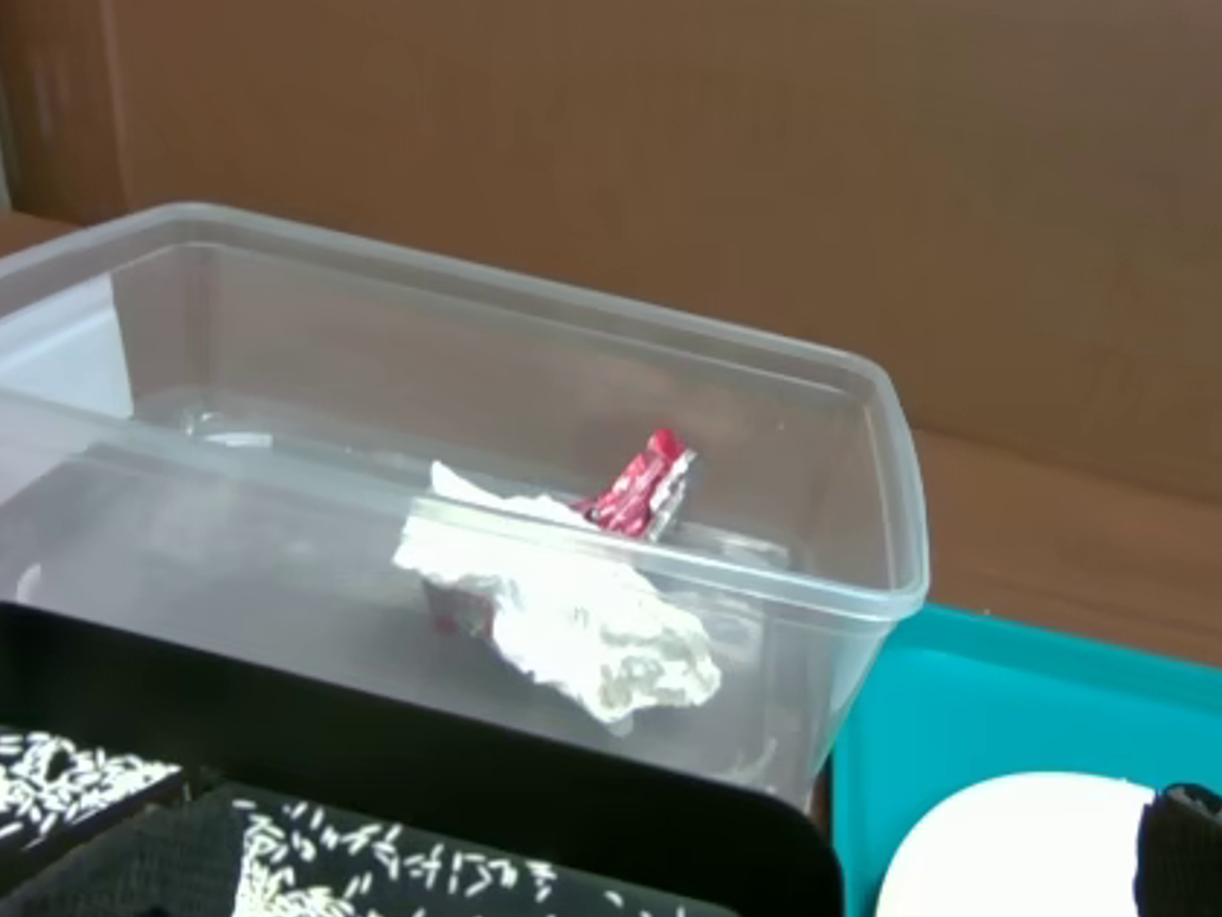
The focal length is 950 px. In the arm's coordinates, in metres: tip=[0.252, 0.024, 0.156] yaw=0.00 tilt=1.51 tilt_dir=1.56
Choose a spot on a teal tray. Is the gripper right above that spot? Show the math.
Teal tray: at (997, 700)
Where the gripper would land: below the picture
Gap right in the picture ≈ 0.165 m
Gap up in the picture ≈ 0.232 m
Picture right, in the arm's axes = (cos(yaw), sin(yaw)) = (cos(0.00), sin(0.00)) = (1.000, 0.000)
Picture up, in the arm's axes = (-sin(yaw), cos(yaw)) = (0.000, 1.000)
Move = gap right · picture right + gap up · picture up = 0.165 · (1.000, 0.000) + 0.232 · (0.000, 1.000) = (0.165, 0.232) m
New position = tip + move = (0.252, 0.024) + (0.165, 0.232) = (0.417, 0.256) m
Length of the move = √(0.165² + 0.232²) = 0.285 m
Lined up (within 0.02 m)? 0.285 ≥ 0.02, so no
